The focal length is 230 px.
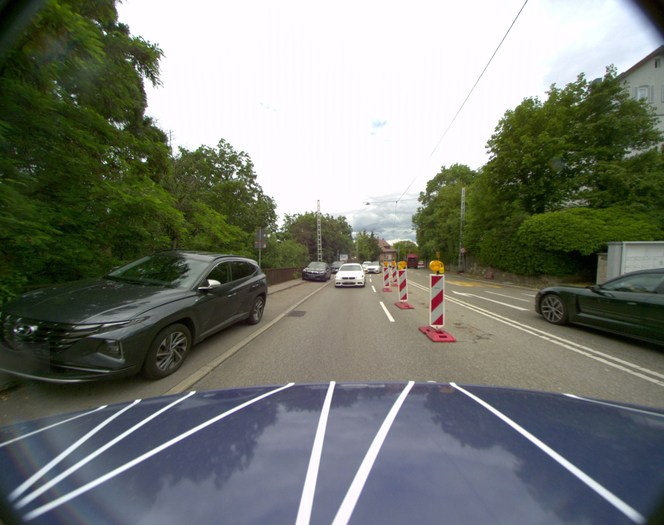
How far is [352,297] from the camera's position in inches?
430

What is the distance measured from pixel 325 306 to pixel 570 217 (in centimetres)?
1355

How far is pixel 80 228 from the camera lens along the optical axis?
4.00 meters

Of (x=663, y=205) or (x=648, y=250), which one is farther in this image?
(x=663, y=205)

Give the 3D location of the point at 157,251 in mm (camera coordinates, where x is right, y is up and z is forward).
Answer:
(-3672, 282, 4869)

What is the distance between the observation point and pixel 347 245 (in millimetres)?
41374

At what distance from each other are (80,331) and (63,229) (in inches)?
103

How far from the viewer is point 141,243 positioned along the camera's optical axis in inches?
190

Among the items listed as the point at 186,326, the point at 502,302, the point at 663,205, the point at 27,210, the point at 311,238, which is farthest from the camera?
the point at 311,238

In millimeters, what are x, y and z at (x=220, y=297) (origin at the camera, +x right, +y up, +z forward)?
(-2036, -585, 4223)

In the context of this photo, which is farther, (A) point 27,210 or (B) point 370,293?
(B) point 370,293

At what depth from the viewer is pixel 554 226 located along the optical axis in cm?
1220

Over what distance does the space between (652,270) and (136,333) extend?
18.3 m

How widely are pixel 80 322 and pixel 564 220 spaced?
58.0 feet

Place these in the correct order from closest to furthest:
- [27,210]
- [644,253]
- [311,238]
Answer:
[27,210], [644,253], [311,238]

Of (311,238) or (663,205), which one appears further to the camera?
(311,238)

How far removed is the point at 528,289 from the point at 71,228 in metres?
18.3

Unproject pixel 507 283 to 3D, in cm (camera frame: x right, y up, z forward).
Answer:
(1204, -131, 1615)

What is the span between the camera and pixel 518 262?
1565cm

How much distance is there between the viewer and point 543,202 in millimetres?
15388

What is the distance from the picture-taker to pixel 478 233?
70.2ft

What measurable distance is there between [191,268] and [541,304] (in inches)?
468

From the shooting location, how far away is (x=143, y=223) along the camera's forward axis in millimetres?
4411
